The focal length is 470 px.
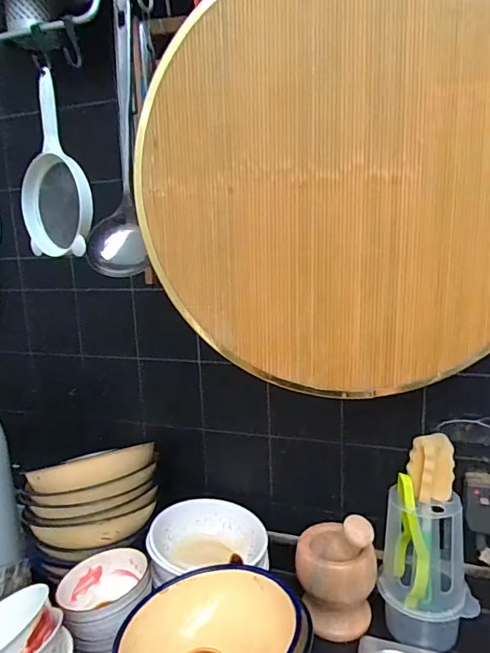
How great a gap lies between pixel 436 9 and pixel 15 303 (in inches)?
29.62

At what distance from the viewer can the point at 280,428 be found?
0.709 metres

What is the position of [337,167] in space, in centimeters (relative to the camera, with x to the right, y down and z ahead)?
(9.5, -16.3, 48.0)

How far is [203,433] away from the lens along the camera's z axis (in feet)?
2.496

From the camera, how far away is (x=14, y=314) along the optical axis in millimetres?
834

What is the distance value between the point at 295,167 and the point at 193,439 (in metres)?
0.476

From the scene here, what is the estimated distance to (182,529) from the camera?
70.2 cm

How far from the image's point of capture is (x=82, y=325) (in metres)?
0.815

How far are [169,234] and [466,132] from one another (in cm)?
32.0

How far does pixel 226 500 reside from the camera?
2.462ft

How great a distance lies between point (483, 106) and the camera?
46.0 cm

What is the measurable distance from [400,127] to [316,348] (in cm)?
24.2

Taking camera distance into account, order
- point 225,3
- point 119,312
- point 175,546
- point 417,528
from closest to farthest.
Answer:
point 225,3 → point 417,528 → point 175,546 → point 119,312

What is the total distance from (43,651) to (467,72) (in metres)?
0.689

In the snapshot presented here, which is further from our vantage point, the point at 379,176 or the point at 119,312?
the point at 119,312

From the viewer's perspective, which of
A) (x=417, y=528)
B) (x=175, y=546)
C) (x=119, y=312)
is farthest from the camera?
(x=119, y=312)

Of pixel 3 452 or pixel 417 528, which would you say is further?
pixel 3 452

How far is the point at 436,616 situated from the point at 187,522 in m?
0.357

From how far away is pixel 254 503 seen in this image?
73.2 cm

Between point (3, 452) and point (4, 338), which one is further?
point (4, 338)

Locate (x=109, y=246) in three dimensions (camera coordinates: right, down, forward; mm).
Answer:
(-159, -93, 546)

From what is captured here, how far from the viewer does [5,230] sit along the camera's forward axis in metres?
0.812

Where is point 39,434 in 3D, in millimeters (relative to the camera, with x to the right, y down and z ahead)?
(-350, 184, 794)
